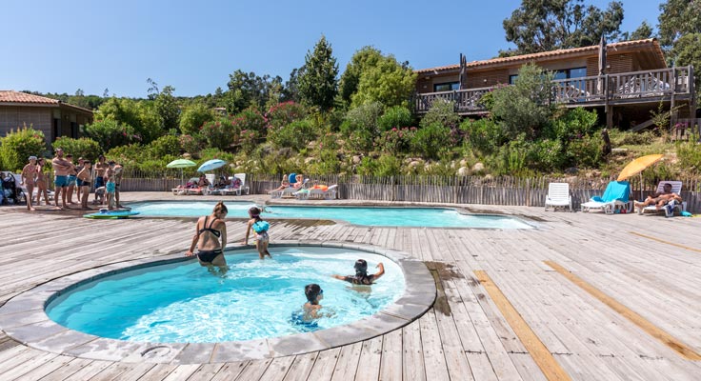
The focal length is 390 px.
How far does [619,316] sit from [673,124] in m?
16.5

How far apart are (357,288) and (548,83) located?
1490 centimetres

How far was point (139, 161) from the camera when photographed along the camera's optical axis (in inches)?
831

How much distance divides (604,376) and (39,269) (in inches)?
240

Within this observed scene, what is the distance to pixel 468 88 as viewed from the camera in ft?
76.4

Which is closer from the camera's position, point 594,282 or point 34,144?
point 594,282

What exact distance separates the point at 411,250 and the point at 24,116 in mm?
30895

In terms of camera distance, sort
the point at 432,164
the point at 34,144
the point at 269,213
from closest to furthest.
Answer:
the point at 269,213 → the point at 432,164 → the point at 34,144

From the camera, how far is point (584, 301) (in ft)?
12.6

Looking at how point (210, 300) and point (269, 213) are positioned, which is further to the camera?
point (269, 213)

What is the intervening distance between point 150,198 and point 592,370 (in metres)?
16.2

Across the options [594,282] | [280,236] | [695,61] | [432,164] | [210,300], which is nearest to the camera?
[594,282]

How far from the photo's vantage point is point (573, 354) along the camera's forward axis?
270 centimetres

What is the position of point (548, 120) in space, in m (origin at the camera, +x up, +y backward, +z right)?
(2.92, -16.23, 8.24)

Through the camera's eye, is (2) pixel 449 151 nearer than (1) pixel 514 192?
No

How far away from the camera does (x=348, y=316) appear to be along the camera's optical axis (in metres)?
4.89

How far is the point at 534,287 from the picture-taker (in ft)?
14.1

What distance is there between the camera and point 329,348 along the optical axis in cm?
277

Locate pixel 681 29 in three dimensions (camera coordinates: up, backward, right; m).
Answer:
(13.88, -33.47, 28.46)

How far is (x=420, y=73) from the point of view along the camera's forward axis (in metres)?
24.2

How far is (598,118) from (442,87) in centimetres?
940

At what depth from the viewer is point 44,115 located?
26.2 meters

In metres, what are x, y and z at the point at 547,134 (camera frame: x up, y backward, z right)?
(2.27, -15.83, 8.00)
